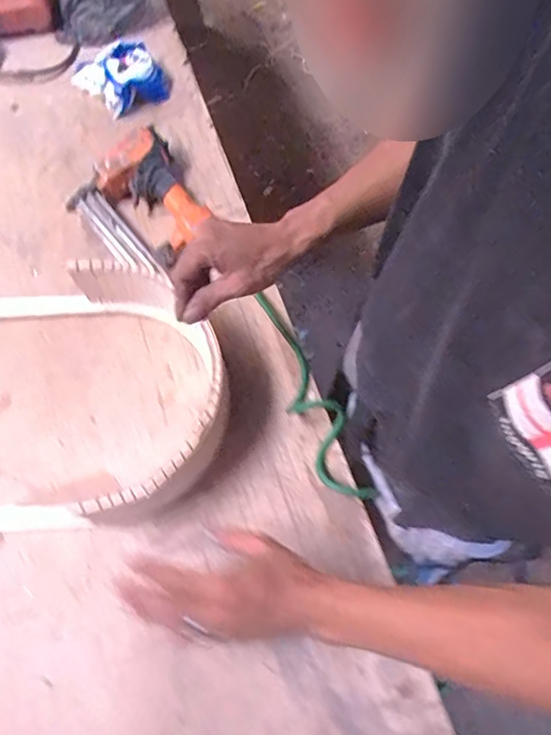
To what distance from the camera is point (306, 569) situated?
18.50 inches

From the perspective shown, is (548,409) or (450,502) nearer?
(548,409)

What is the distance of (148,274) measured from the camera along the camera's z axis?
2.069 ft

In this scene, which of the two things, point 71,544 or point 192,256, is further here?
point 71,544

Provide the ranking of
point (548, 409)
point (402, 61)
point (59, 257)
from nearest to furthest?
point (548, 409) → point (59, 257) → point (402, 61)

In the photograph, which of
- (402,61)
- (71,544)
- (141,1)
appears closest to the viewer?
(71,544)

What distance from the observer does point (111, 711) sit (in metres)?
0.538

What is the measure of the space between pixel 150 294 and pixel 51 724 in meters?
0.479

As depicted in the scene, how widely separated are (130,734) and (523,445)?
0.492m

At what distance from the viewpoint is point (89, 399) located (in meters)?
0.672

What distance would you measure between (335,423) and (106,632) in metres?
0.343

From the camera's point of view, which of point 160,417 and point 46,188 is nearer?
point 160,417

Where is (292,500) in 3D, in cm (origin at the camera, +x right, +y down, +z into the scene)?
(2.0, 15.6, 61.3)

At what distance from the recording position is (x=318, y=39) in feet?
6.487

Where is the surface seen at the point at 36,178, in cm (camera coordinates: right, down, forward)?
(-36.6, -28.8, 79.9)

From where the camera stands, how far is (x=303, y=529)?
606 mm

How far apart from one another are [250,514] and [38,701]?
0.952ft

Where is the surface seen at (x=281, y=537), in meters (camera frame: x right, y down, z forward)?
(0.007, 0.195, 0.603)

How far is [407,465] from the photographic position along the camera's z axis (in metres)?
0.552

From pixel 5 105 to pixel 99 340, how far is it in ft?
1.496

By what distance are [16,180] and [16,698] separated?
2.264ft

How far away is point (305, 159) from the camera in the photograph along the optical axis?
1.813 meters

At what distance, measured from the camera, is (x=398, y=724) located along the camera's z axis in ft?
1.758
